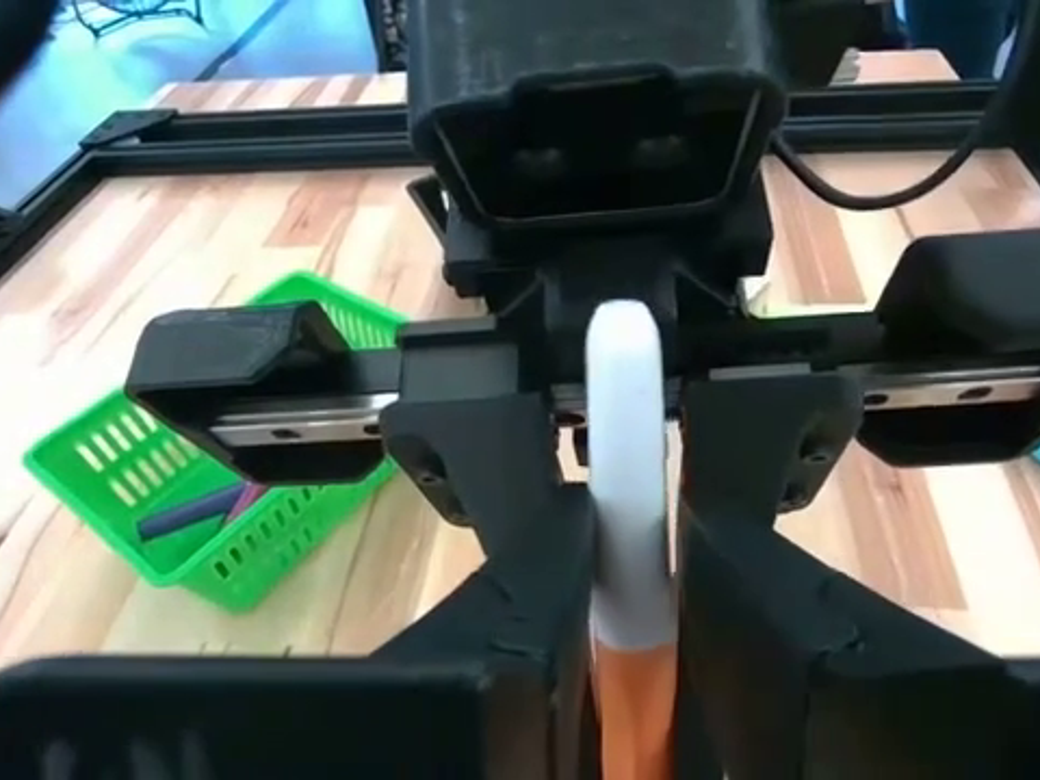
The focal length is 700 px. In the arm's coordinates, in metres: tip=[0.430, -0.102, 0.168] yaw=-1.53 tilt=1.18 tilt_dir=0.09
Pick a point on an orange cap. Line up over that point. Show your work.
Orange cap: at (635, 711)
Spot straight below the gripper: (639, 519)
Error right in the image ≈ -0.003 m
Error up in the image ≈ -0.023 m
Image right, in the arm's axes = (cos(yaw), sin(yaw)) = (cos(-1.53), sin(-1.53)) = (0.041, -0.999)
Image up, in the arm's axes = (-sin(yaw), cos(yaw)) = (0.999, 0.041)
Move = error right × image right + error up × image up = -0.003 × (0.041, -0.999) + (-0.023) × (0.999, 0.041) = (-0.023, 0.002) m
Goal = tip + move = (0.430, -0.102) + (-0.023, 0.002) = (0.407, -0.100) m
Distance to move = √((-0.023)² + 0.002²) = 0.023 m
Lined up to begin with (within 0.02 m)? 0.023 ≥ 0.02, so no
